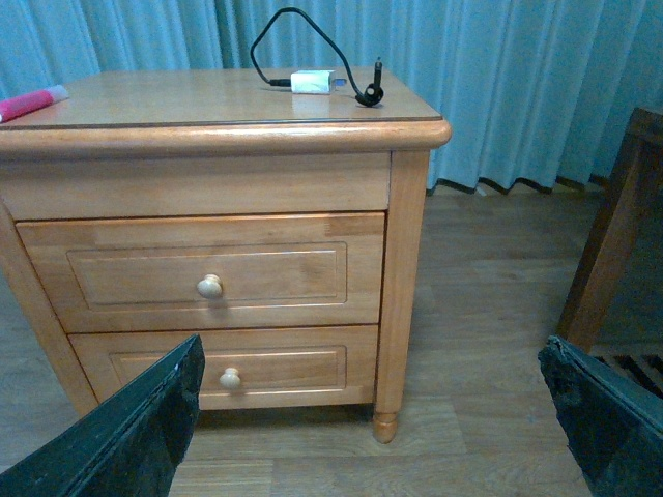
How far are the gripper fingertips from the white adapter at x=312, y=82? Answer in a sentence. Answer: That's about 43.9 cm.
